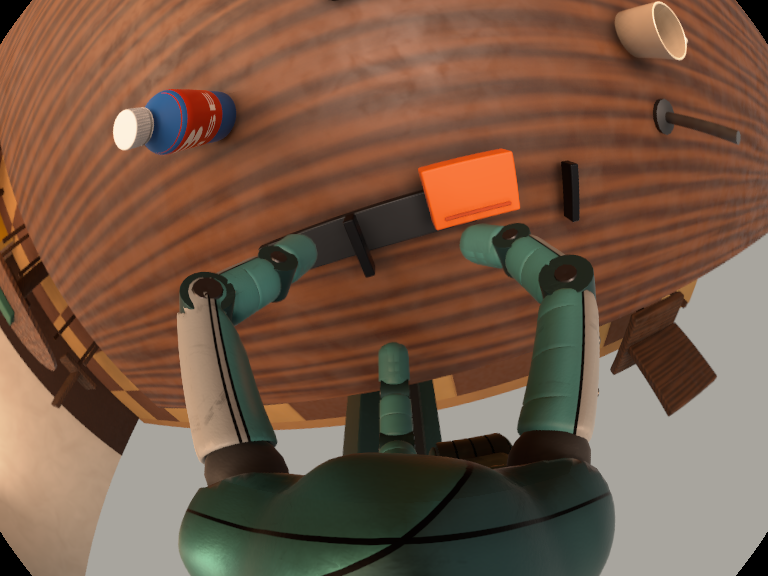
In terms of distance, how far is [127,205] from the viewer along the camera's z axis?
10.64 inches

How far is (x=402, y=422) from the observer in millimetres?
134

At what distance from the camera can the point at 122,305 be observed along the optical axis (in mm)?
378

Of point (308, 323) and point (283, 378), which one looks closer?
point (308, 323)

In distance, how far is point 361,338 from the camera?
410 millimetres

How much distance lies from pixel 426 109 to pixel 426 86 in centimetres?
2.5

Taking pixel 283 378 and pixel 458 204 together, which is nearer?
pixel 458 204

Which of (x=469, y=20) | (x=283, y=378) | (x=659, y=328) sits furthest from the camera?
(x=659, y=328)

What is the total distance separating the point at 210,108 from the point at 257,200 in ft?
0.41

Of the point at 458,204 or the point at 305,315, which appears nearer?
the point at 458,204

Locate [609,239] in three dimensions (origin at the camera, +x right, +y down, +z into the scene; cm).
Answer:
(34.1, -7.3, 31.1)

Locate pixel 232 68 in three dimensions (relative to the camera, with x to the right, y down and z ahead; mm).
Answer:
(-163, -237, 196)

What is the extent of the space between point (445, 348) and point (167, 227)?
1.518ft

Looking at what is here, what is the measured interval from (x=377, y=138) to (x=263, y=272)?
0.22 metres

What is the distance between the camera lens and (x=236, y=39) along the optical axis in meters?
0.18

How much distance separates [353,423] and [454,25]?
0.74 metres

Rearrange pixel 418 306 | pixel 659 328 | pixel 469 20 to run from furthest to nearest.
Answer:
1. pixel 659 328
2. pixel 418 306
3. pixel 469 20

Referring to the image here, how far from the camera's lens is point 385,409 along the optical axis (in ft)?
0.47

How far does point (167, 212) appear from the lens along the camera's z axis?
0.28m

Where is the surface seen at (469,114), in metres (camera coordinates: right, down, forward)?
(0.089, -0.181, 0.236)

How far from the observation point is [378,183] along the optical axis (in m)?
0.28

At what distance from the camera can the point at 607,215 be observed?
0.29 metres

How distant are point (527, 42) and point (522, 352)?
0.47 metres
